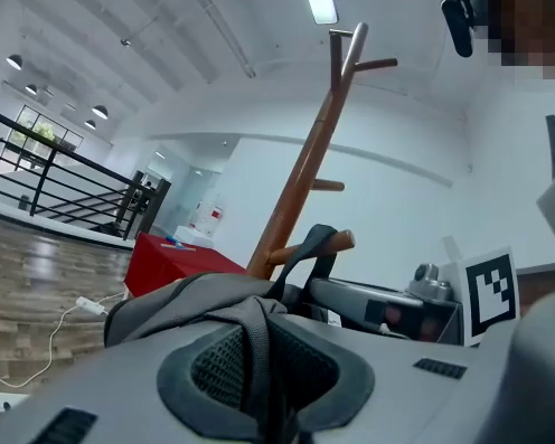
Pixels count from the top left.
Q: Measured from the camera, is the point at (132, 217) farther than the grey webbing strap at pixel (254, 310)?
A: yes
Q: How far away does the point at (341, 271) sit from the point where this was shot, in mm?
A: 1282
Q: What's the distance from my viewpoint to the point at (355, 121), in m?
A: 1.560
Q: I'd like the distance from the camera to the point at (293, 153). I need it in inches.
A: 67.9
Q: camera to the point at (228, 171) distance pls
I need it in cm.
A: 194.2
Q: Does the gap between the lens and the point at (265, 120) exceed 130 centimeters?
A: yes
